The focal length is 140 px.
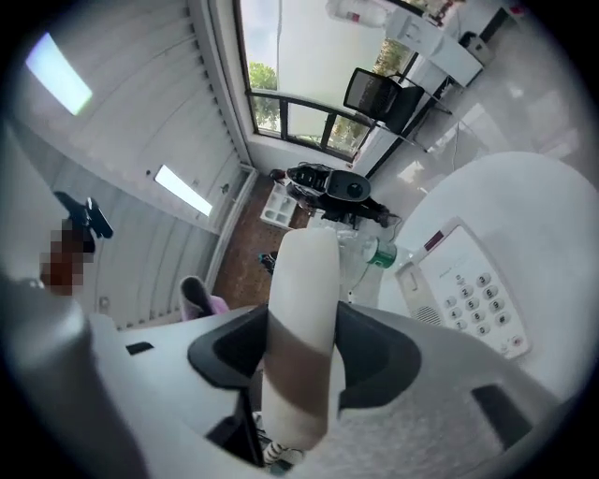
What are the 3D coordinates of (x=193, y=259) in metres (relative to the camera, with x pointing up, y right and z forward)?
(-0.508, -2.340, 2.598)

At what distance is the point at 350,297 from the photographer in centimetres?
179.1

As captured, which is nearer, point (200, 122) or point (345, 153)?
point (200, 122)

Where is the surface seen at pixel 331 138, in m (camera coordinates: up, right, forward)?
(1.864, 0.589, 2.341)

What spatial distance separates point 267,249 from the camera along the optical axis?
3.375m

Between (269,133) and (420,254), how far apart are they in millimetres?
3417

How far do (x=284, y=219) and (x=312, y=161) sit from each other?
142.6cm

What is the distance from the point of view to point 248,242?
3.371 m

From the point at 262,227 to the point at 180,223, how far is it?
1.853 m

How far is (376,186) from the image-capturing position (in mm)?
2115

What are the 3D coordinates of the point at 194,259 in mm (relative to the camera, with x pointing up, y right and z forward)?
(-512, -2337, 2626)

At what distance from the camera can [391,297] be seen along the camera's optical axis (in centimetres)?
27.9

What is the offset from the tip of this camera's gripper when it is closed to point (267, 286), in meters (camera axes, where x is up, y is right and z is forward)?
(-1.159, -0.802, 3.102)

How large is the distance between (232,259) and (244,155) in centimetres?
255.4

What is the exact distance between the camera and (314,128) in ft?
7.448

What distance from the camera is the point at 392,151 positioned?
1.737m

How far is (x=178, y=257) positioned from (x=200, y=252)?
27.13 inches

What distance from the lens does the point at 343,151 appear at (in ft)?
8.328

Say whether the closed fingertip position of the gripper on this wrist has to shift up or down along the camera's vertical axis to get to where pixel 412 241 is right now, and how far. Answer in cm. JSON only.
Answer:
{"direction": "up", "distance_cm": 4.0}

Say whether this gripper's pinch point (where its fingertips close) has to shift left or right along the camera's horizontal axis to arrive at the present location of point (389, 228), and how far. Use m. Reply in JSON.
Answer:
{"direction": "right", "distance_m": 1.044}

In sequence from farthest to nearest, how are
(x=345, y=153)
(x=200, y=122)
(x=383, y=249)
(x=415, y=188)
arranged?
(x=345, y=153)
(x=200, y=122)
(x=415, y=188)
(x=383, y=249)

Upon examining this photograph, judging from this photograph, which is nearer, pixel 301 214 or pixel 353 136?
pixel 353 136

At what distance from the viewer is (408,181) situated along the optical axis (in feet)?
4.279

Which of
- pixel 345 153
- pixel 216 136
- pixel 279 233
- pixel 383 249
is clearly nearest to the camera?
pixel 383 249

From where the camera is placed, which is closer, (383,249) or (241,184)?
(383,249)

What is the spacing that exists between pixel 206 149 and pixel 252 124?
114.8 cm

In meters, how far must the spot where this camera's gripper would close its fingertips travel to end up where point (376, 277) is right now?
1.642
